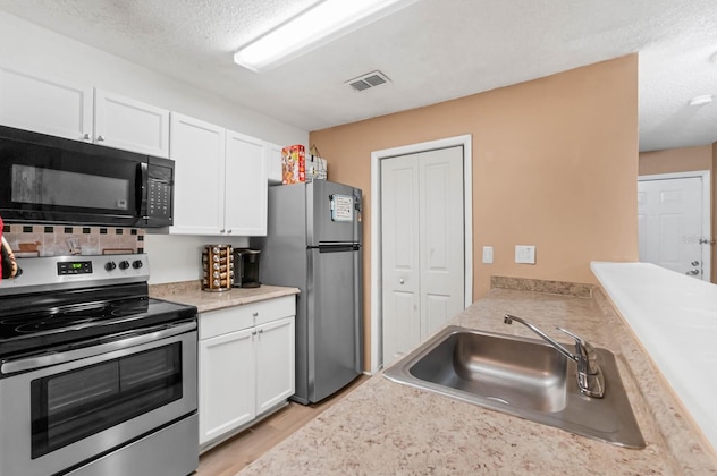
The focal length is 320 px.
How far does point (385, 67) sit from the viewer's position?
2.11 metres

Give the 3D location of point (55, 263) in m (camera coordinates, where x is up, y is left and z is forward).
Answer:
(-0.13, 1.50, 1.61)

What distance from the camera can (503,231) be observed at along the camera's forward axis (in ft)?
7.88

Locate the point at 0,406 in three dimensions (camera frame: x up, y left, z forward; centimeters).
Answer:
(-60, 128, 116)

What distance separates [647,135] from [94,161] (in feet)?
15.4

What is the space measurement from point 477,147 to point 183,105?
2210 millimetres

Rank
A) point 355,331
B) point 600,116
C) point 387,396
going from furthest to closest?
point 355,331 → point 600,116 → point 387,396

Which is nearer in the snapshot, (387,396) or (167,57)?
(387,396)

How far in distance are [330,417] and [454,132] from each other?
2428 mm

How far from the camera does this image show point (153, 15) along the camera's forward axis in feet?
5.36

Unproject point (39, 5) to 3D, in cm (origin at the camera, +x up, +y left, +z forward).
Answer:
(112, 154, 157)

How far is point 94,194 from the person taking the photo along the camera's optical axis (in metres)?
1.63

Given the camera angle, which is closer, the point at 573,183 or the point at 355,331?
the point at 573,183

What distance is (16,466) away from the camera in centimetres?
118

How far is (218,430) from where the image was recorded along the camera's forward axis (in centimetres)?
188

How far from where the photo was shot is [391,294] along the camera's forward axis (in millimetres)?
2953

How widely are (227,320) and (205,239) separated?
2.81ft

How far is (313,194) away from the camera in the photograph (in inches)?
96.3

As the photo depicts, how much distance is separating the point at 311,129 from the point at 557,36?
2232 mm

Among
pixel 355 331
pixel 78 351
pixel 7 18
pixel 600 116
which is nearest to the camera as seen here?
pixel 78 351

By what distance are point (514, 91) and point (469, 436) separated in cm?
243

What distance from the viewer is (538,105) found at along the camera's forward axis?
2267mm

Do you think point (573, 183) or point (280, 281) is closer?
point (573, 183)
